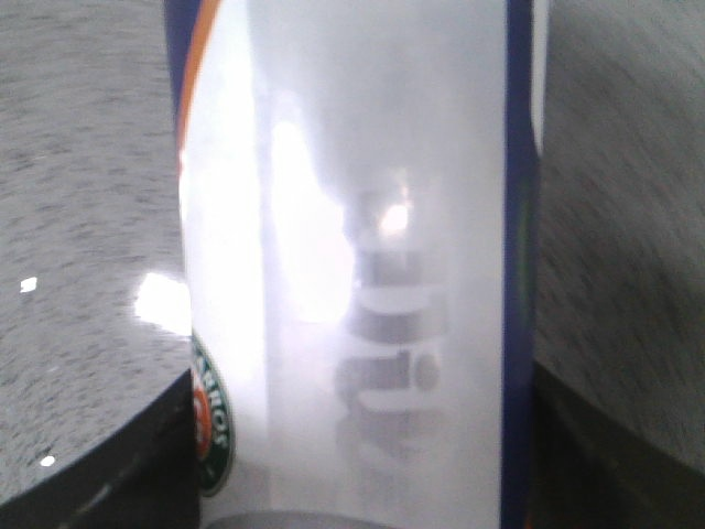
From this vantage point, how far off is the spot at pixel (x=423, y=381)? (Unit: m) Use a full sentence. The estimated depth of the spot at pixel (x=423, y=381) from the camera is 0.088 m.
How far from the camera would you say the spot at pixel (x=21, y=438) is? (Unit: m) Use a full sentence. Seen from the camera, the spot at pixel (x=21, y=438) lies at a depth of 0.231 m.
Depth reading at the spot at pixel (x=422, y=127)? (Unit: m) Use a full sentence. The spot at pixel (x=422, y=127) sits 0.081 m from the camera.
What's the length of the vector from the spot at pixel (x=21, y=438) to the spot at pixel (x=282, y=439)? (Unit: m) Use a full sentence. The straight-line distance between the spot at pixel (x=21, y=438) and the spot at pixel (x=282, y=439) is 0.197 m.
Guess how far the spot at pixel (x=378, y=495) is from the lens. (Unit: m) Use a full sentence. The z-distance from the camera to the spot at pixel (x=378, y=495) is 0.089 m.
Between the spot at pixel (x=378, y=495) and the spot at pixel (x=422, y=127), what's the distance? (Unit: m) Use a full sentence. Going straight from the spot at pixel (x=378, y=495) to the spot at pixel (x=422, y=127) covers 0.059 m.
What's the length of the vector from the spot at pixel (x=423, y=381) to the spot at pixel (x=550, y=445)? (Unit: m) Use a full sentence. The estimated distance from the spot at pixel (x=550, y=445) to the spot at pixel (x=423, y=381) is 0.023 m.
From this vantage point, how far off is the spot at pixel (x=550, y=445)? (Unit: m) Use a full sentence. In camera coordinates, the spot at pixel (x=550, y=445) has a depth of 0.088 m.
